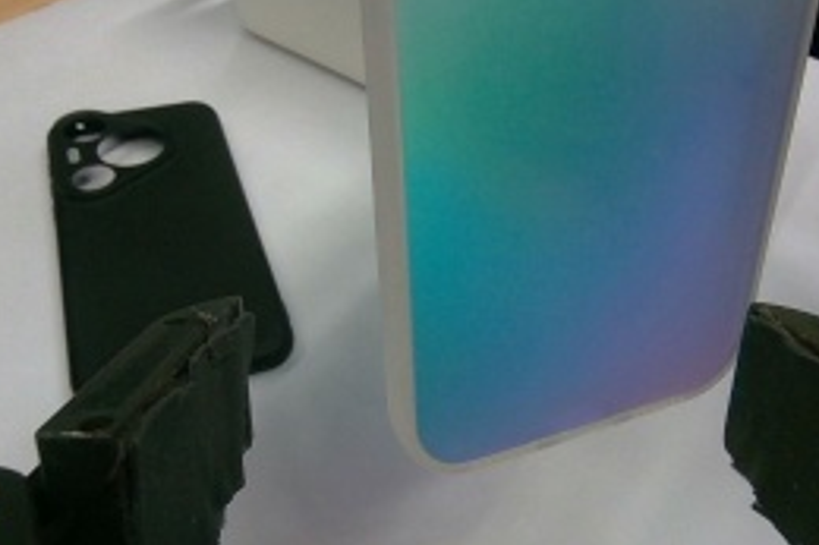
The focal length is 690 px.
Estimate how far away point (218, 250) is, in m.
0.275
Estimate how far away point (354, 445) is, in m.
0.236
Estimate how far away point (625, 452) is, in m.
0.244
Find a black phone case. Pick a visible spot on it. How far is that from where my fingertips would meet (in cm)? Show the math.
Where the fingertips would meet: pixel (486, 367), depth ~ 11.4 cm
Black phone case: pixel (162, 250), depth ~ 27.2 cm
Ahead = object depth - fingertip depth = 27.2 - 11.4 = 15.8 cm
Right of the fingertips ~ -11.6 cm
Down from the fingertips ~ -3.6 cm
Straight-line distance = sqrt(ahead**2 + right**2 + down**2) = sqrt(15.8**2 + (-11.6)**2 + (-3.6)**2) = 19.9 cm
